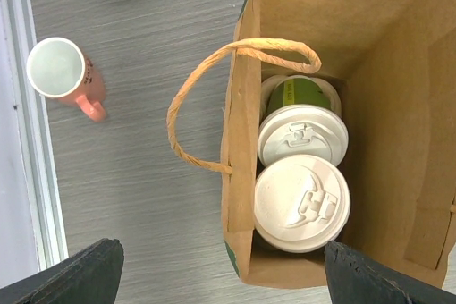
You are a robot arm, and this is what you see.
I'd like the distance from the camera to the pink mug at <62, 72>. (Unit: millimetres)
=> 422 mm
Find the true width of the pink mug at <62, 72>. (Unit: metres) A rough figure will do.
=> 0.06 m
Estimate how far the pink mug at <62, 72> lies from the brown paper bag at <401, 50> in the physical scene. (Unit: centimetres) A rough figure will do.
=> 37 cm
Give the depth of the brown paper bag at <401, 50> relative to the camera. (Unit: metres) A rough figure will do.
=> 0.27 m
